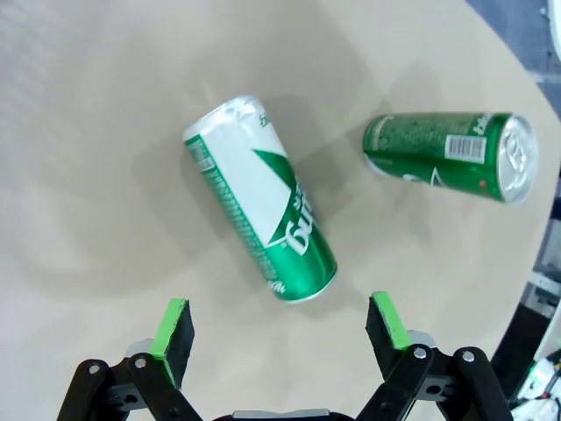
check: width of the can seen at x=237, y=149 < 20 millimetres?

No.

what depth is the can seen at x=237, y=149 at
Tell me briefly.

170 millimetres from the camera.

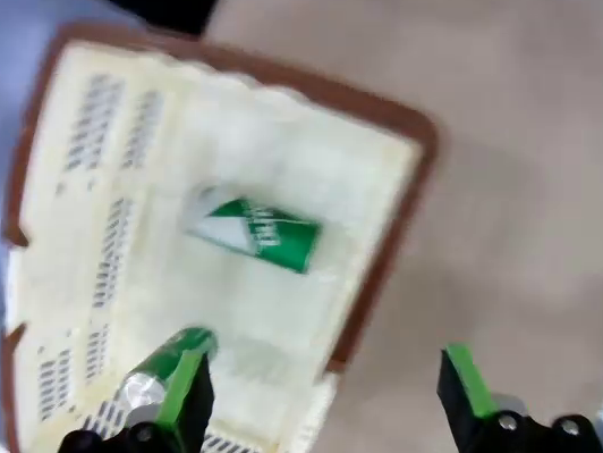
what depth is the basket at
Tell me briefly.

339 millimetres from the camera.

